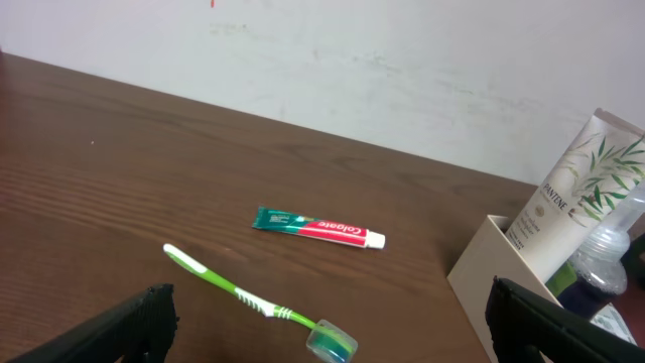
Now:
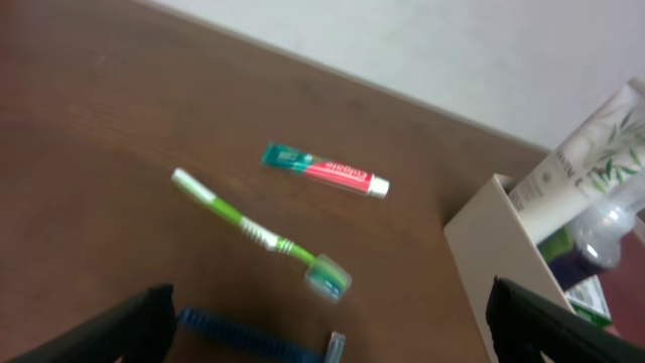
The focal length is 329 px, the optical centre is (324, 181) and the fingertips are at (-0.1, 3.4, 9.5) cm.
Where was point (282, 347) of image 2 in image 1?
out of view
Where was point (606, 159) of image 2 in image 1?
[592, 187]
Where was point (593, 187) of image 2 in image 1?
[586, 215]
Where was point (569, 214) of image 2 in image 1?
[570, 245]
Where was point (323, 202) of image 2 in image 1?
[318, 262]
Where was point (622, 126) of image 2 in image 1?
[600, 154]
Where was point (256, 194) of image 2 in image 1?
[249, 261]
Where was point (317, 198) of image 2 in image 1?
[313, 259]
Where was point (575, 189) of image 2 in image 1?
[570, 219]
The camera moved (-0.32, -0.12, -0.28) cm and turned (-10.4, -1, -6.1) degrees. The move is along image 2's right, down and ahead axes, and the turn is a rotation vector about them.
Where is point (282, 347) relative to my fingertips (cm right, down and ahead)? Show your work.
In image 1: out of view, so can't triangulate
Depth ≈ 23.2 cm
Right of the camera = (x - centre x) · depth / focal length = (282 - 324) · 23.2 / 329 = -3.0 cm
Down from the camera = (y - centre y) · depth / focal length = (347 - 181) · 23.2 / 329 = 11.7 cm
Offset = (right, down, depth) - fingertips = (-3.0, 11.7, 23.2) - (-0.1, 3.4, 9.5) = (-2.9, 8.3, 13.7) cm
Is that point where the fingertips would close? no
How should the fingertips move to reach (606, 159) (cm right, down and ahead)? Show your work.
In image 1: (592, 187)
Lens distortion: small
Corrected for the turn = (592, 187) rotated by (10.4, 1, 6.1) degrees = (604, 156)
Disparity in y = 156 - 159 = -3 px, too small to triangulate
Depth ≈ 23.2 cm
Right of the camera ≈ 20.2 cm
Down from the camera ≈ -1.6 cm
Offset = (right, down, depth) - fingertips = (20.2, -1.6, 23.2) - (-0.1, 3.4, 9.5) = (20.3, -5.0, 13.7) cm
Is that point where the fingertips would close? no
